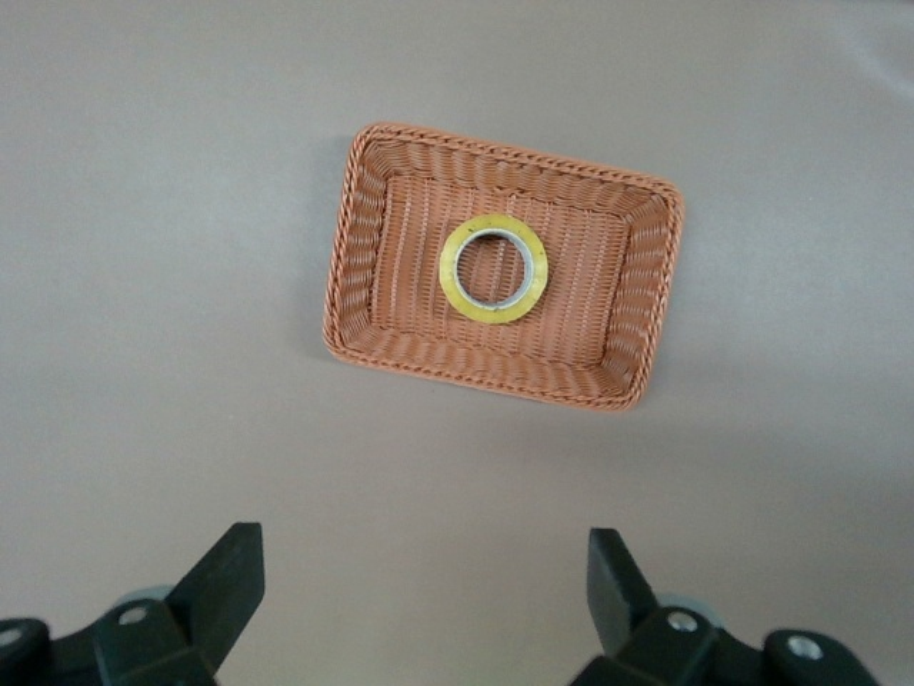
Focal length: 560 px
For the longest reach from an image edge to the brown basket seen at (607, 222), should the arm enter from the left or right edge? left
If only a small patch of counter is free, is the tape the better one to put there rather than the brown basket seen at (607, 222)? yes
